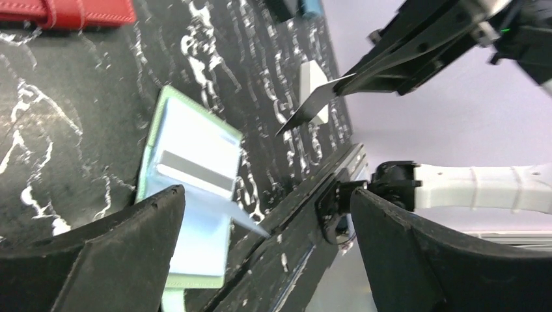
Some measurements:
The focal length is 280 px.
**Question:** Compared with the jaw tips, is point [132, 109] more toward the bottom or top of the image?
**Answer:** top

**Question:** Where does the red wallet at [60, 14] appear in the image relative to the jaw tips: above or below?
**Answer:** above

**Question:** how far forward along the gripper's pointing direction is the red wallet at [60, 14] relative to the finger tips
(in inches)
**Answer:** about 3 in

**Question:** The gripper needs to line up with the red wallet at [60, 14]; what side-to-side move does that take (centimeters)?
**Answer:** left by 12 cm

